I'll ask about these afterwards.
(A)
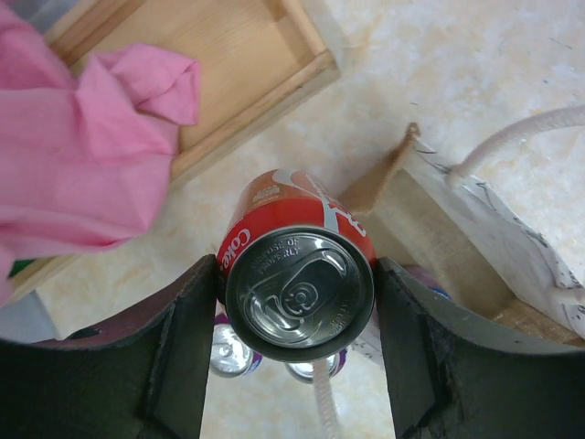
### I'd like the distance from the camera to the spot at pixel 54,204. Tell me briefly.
Somewhere near 34.6 cm.

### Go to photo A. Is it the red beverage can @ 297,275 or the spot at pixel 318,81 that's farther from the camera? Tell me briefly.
The spot at pixel 318,81 is the more distant one.

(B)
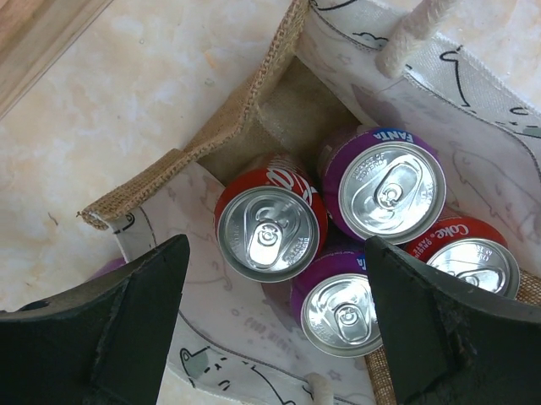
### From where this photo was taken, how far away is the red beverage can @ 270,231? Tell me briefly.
17.3 cm from the camera.

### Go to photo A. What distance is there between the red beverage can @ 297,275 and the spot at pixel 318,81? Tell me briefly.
roughly 31.0 cm

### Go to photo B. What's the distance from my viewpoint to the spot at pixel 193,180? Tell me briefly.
Maybe 23.4 cm.

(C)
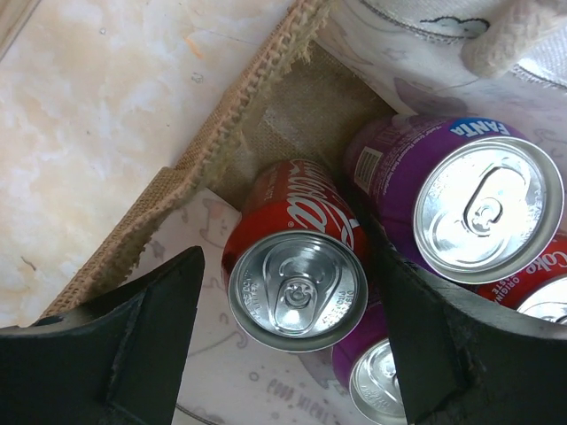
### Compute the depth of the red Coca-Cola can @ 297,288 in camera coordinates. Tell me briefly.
The depth is 13.2 cm.

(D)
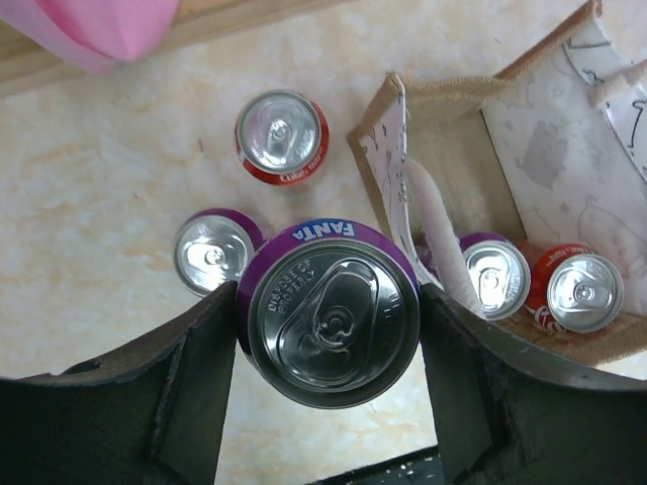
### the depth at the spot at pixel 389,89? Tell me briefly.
Depth: 22.3 cm.

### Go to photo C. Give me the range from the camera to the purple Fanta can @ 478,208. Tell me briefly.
It's roughly 11.9 cm from the lens.

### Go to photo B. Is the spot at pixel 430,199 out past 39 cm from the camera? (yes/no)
no

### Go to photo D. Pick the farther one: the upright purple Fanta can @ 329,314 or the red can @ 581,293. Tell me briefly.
I'd go with the red can.

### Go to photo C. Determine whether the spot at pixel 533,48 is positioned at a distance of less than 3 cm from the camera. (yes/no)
no

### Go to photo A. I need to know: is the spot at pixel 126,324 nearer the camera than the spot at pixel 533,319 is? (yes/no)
yes

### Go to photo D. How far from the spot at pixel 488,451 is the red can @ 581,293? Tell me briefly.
Roughly 23.1 cm.

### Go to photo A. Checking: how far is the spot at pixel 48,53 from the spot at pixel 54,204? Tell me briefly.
~19.4 cm

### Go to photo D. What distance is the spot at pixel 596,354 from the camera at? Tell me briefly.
Estimated at 25.8 cm.

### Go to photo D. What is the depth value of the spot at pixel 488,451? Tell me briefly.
Maybe 8.0 cm.

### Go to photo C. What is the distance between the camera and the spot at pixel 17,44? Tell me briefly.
21.1 cm.

